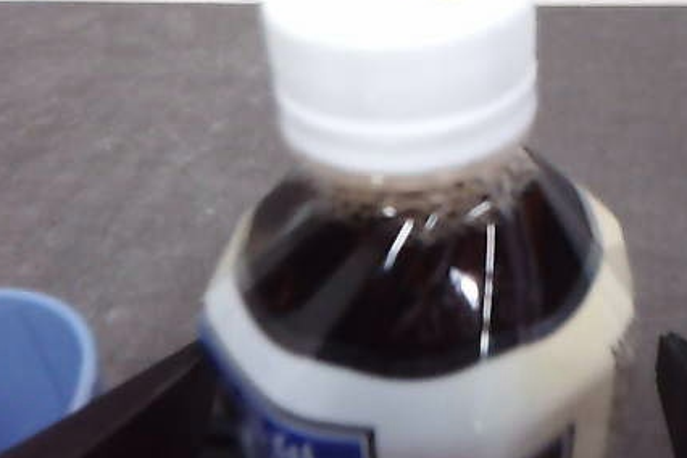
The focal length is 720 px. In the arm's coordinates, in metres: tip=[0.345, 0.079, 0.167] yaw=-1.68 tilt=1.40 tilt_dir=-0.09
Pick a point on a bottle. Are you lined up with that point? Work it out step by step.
Bottle: pixel (408, 270)
Going straight down, the gripper lands at: (441, 361)
Gap right in the image ≈ 0.000 m
Gap up in the image ≈ -0.023 m, ignoring height (the point only appears above the landing spot because of the viewpoint)
Image right, in the arm's axes = (cos(yaw), sin(yaw)) = (cos(-1.68), sin(-1.68)) = (-0.109, -0.994)
Image up, in the arm's axes = (-sin(yaw), cos(yaw)) = (0.994, -0.109)
Move = gap right * image right + gap up * image up = 0.000 * (-0.109, -0.994) + (-0.023) * (0.994, -0.109) = (-0.023, 0.003) m
Target = tip + move = (0.345, 0.079) + (-0.023, 0.003) = (0.322, 0.082) m
Distance to move = sqrt((-0.023)^2 + 0.003^2) = 0.023 m
Lined up (within 0.02 m)? 0.023 >= 0.02, so no
